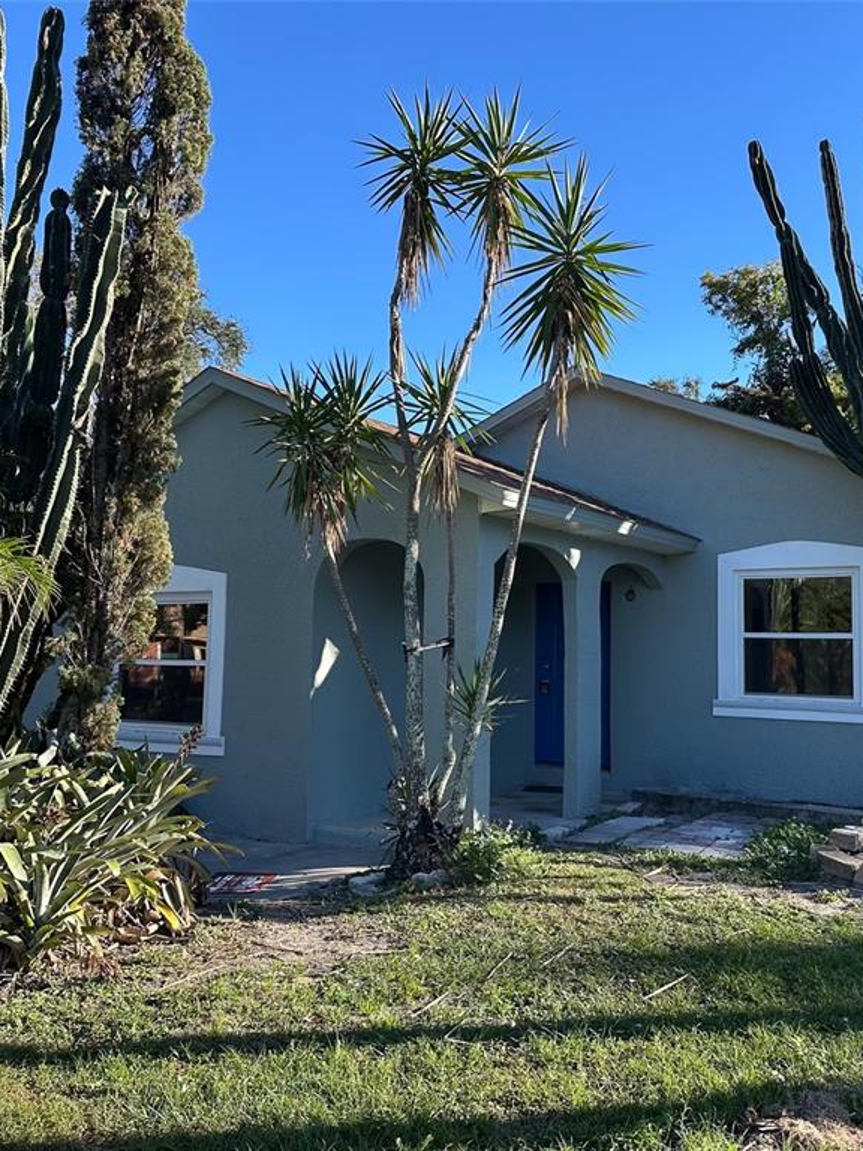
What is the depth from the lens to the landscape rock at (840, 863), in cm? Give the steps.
Edge pixels: (815, 855), (858, 869)
Actual size parallel to the image plane ≈ 34.0 cm
Size in pixels = √((858 - 815)² + (869 - 855)²) = 45 px
Focal length ≈ 990 px
Depth = focal length × actual size / size in pixels = 990 × 34.0 / 45 = 748.0 cm
